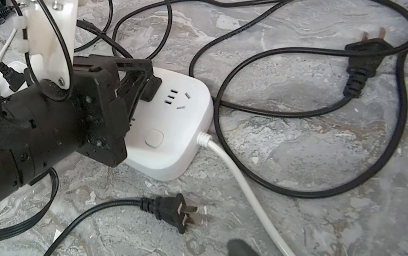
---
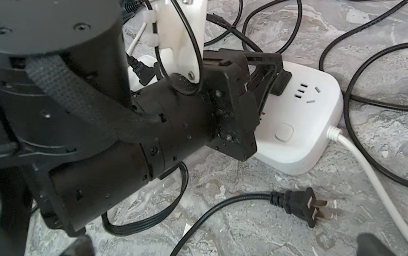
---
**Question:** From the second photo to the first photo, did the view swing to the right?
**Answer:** Yes.

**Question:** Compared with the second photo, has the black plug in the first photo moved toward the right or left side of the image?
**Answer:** Left.

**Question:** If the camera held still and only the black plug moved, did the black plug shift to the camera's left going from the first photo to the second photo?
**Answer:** No.

